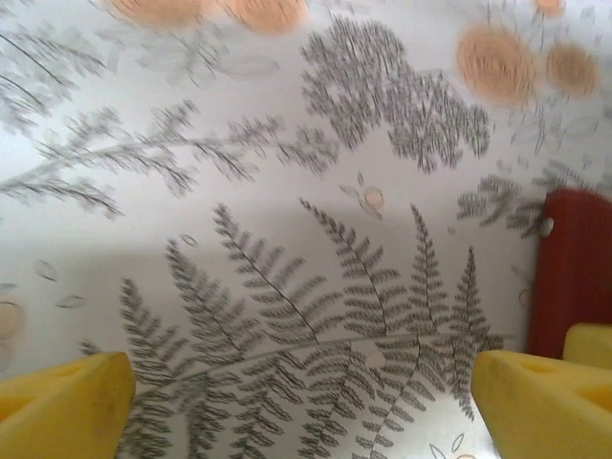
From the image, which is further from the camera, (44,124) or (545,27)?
(545,27)

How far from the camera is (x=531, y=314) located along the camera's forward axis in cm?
14.4

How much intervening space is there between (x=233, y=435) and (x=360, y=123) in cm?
11.8

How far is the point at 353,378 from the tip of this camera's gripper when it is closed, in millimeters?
37

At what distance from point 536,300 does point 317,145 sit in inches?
3.97

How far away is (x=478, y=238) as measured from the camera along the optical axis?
0.146 m

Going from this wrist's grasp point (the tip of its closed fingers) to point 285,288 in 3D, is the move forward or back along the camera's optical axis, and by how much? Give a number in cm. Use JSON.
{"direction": "forward", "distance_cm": 3.3}

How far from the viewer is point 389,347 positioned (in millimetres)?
130

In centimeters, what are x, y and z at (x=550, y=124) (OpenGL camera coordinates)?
(10.9, 4.8, -16.7)

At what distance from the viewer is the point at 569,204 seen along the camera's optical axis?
0.140 metres

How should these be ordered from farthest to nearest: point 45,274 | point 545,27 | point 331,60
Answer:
point 545,27 → point 331,60 → point 45,274

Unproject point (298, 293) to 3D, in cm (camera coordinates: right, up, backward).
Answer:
(-0.4, -2.1, -12.7)

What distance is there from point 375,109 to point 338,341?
3.58 inches

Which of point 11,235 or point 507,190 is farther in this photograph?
point 507,190

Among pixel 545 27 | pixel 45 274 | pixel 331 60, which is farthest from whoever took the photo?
pixel 545 27

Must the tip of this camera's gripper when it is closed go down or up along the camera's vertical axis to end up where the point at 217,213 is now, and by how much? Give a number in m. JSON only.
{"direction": "up", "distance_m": 0.040}

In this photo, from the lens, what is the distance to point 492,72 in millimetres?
167

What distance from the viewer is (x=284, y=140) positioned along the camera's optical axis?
13.8 centimetres

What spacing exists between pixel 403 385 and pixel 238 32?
145 millimetres

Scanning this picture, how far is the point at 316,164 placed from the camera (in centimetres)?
13.9

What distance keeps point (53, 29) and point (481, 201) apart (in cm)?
17.1

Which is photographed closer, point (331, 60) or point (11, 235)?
point (11, 235)

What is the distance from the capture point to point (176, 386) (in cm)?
11.3

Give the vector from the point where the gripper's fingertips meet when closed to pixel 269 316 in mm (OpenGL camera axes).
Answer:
(-15, 6, -30)

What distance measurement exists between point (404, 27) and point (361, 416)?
0.517 ft

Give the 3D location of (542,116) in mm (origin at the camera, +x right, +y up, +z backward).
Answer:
(106, 52, -167)

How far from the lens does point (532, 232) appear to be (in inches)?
6.00
